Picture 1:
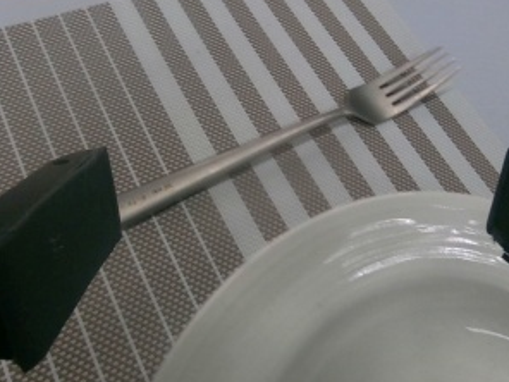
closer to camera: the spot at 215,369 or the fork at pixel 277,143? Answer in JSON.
{"answer": "spot at 215,369"}
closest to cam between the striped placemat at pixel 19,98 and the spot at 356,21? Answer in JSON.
{"answer": "striped placemat at pixel 19,98"}
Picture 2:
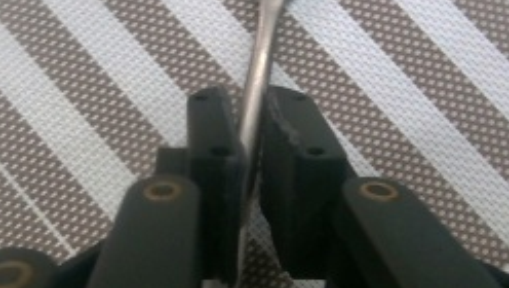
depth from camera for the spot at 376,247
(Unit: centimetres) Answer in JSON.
{"answer_cm": 6.3}
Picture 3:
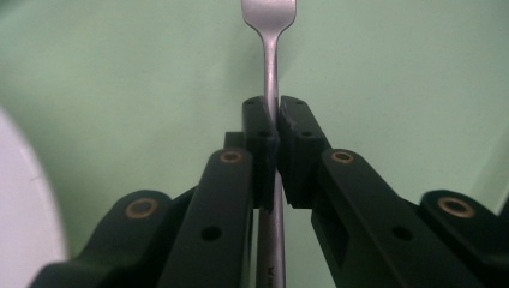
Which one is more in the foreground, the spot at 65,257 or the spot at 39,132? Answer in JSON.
{"answer": "spot at 65,257"}
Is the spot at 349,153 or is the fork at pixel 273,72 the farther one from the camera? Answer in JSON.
{"answer": "fork at pixel 273,72"}
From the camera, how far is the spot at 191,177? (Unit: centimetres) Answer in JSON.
{"answer_cm": 13.4}
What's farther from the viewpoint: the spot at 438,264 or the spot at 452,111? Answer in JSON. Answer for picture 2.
{"answer": "spot at 452,111"}
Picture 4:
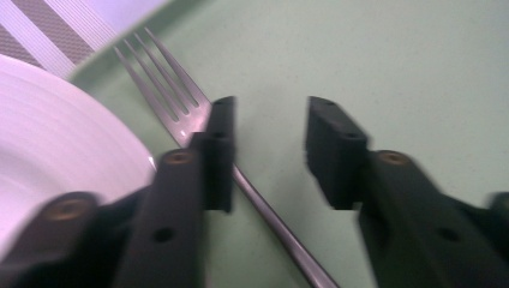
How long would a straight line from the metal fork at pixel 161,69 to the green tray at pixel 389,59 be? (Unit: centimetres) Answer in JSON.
{"answer_cm": 12.4}
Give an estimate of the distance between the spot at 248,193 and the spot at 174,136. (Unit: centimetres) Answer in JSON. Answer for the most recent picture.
{"answer_cm": 4.4}
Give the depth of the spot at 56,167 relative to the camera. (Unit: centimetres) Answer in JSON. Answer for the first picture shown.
{"answer_cm": 7.6}
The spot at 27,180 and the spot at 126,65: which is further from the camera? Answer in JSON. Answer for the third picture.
{"answer": "spot at 126,65"}
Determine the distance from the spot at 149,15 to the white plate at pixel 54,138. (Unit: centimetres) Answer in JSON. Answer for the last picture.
{"answer_cm": 7.5}
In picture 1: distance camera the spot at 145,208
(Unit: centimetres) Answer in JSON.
{"answer_cm": 15.2}
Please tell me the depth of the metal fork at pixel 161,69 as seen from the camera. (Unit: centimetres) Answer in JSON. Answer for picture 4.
{"answer_cm": 13.1}
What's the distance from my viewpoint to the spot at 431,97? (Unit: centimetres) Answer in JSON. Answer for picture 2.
{"answer_cm": 11.6}
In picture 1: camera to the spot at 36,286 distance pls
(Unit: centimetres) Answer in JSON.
{"answer_cm": 6.4}
